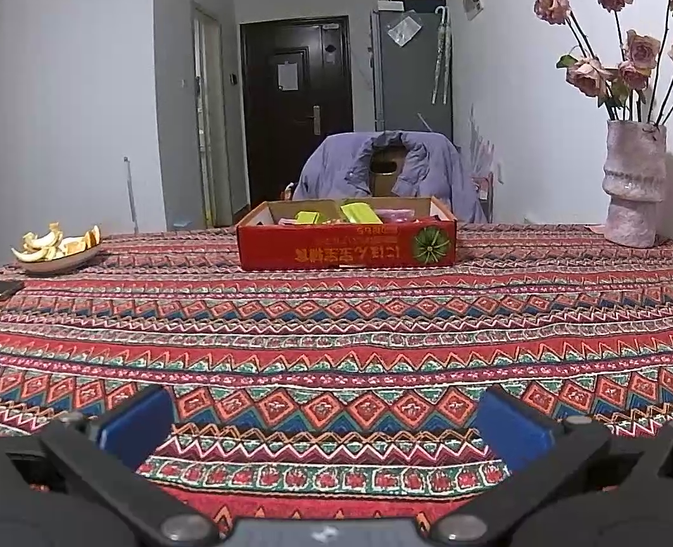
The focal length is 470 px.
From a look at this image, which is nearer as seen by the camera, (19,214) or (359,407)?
(359,407)

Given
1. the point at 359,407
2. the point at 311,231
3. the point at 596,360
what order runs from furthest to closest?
the point at 311,231
the point at 596,360
the point at 359,407

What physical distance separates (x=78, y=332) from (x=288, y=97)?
478.5 cm

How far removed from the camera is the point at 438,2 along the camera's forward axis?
2.97 meters

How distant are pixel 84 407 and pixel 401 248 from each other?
0.48 meters

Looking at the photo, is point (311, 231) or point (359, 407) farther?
point (311, 231)

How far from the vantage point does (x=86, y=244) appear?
0.78 meters

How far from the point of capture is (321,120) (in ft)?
16.15

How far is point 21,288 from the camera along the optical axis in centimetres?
67.1

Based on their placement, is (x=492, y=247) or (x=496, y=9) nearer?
(x=492, y=247)

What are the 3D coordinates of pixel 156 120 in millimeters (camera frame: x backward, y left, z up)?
(-2847, 1184, 1015)

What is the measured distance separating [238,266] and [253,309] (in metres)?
0.18

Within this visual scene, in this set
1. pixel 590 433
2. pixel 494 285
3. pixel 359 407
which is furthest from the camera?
pixel 494 285

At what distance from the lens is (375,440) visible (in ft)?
1.06

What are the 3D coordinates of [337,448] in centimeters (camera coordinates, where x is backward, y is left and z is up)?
(-31.6, -0.1, -12.3)

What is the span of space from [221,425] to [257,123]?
16.406 feet

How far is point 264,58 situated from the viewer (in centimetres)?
472.3

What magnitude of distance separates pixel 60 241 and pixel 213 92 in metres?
3.76

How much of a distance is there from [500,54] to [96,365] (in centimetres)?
213.2

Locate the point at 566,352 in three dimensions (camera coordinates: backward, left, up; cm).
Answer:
(-42.1, -22.7, -7.7)

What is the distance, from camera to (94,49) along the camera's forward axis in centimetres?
267.6

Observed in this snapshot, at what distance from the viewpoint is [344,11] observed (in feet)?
14.81

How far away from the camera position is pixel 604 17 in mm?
966
